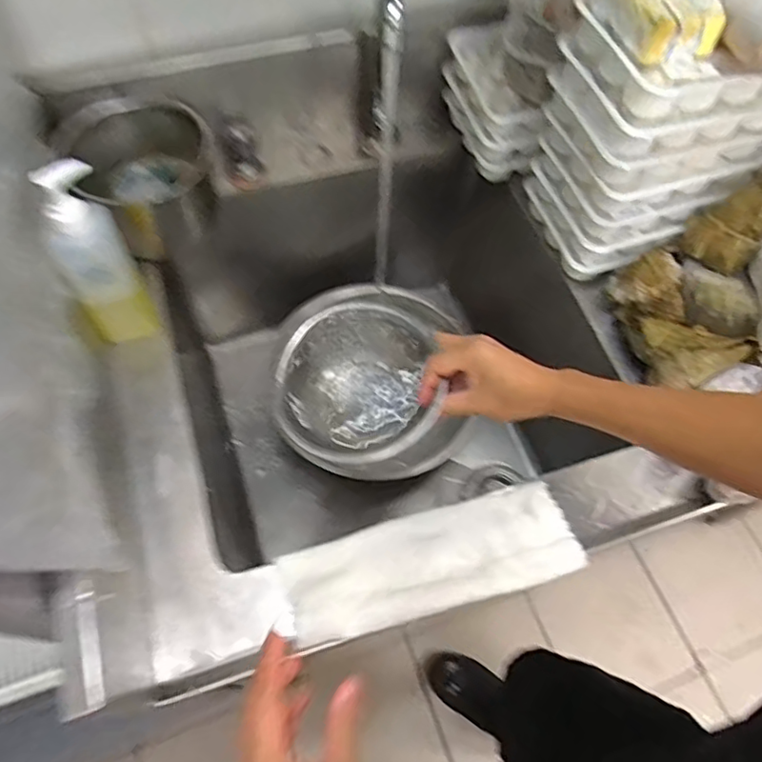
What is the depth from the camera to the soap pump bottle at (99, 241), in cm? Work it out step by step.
Opposite edges: (49, 162), (131, 341)
Physical size across the line of sight ≈ 20.7 cm
Size in pixels = sqrt((131 - 49)^2 + (341 - 162)^2) = 197 px
Focal length ≈ 590 px
Depth = focal length * physical size / size in pixels = 590 * 20.7 / 197 = 62.0 cm
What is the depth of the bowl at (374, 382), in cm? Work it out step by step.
Opposite edges: (274, 418), (468, 418)
Physical size across the line of sight ≈ 20.0 cm
Size in pixels = 468 - 274 = 194 px
Depth = focal length * physical size / size in pixels = 590 * 20.0 / 194 = 60.8 cm
